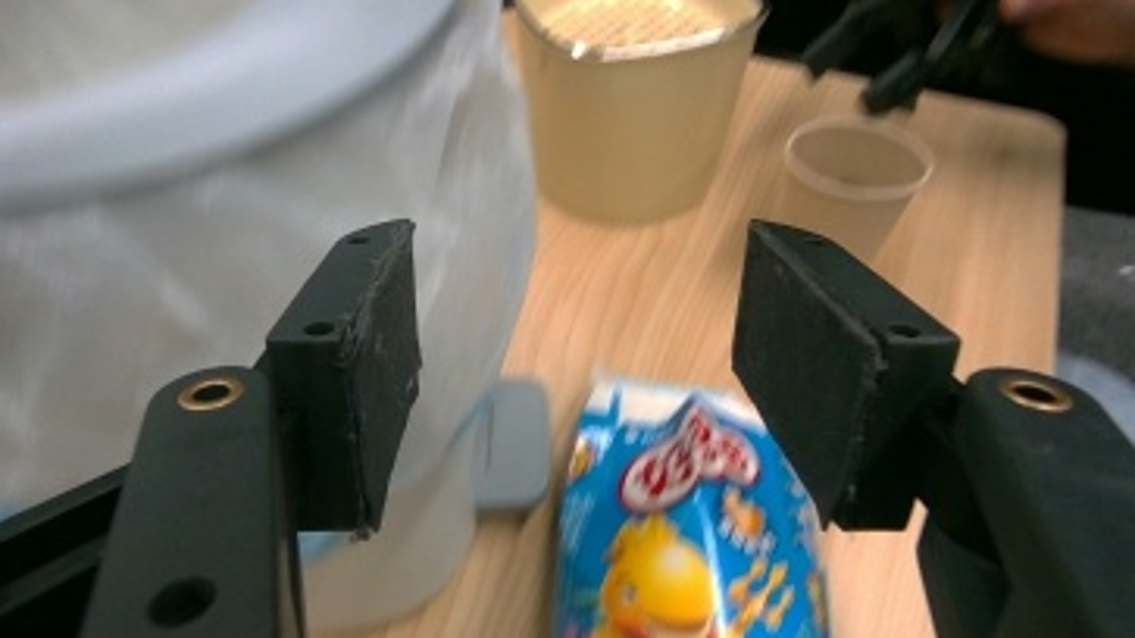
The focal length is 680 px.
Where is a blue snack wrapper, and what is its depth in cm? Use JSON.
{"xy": [689, 589], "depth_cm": 24.3}
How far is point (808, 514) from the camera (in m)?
0.292
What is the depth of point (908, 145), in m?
0.377
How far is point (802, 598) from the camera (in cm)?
25.3
